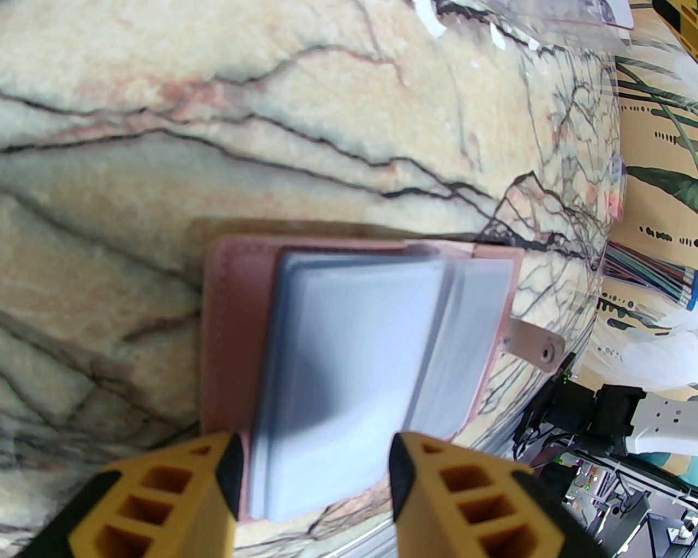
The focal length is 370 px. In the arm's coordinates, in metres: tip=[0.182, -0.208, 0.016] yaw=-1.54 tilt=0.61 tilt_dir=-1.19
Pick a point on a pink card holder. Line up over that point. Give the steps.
Pink card holder: pixel (229, 327)
Where the gripper would land: (294, 433)
Offset right in the picture ≈ -0.013 m
Offset up in the picture ≈ 0.033 m
Picture right, in the arm's axes = (cos(yaw), sin(yaw)) = (cos(-1.54), sin(-1.54)) = (0.031, -1.000)
Picture up, in the arm's axes = (-sin(yaw), cos(yaw)) = (1.000, 0.031)
Move = offset right × picture right + offset up × picture up = -0.013 × (0.031, -1.000) + 0.033 × (1.000, 0.031) = (0.033, 0.014) m
Goal = tip + move = (0.182, -0.208) + (0.033, 0.014) = (0.215, -0.194) m
Length of the move = √(0.033² + 0.014²) = 0.036 m
Lined up before moving (within 0.02 m)? 0.036 ≥ 0.02, so no
